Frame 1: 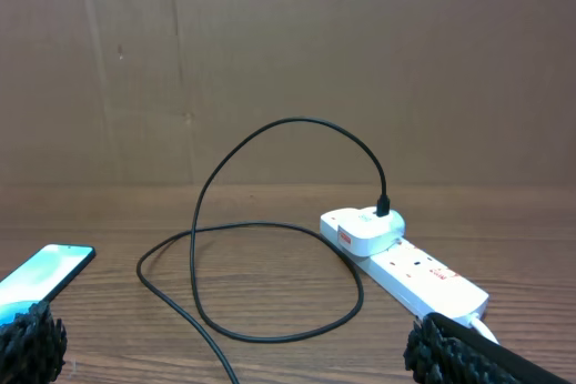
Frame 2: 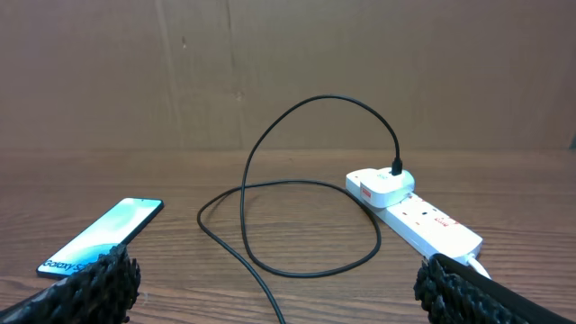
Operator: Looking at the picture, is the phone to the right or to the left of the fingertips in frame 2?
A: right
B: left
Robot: B: left
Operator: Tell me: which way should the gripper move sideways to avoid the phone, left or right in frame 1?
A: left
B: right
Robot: B: right
